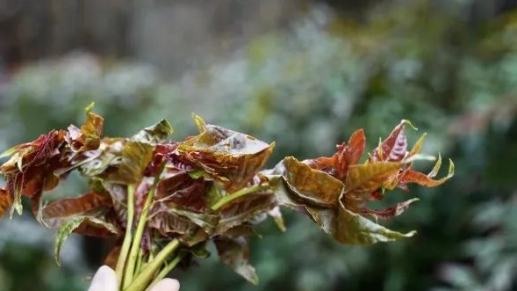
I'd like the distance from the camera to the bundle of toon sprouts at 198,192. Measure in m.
0.491 m
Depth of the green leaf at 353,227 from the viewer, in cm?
46.3 cm
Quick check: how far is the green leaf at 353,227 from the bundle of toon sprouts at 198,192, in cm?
8.2 cm
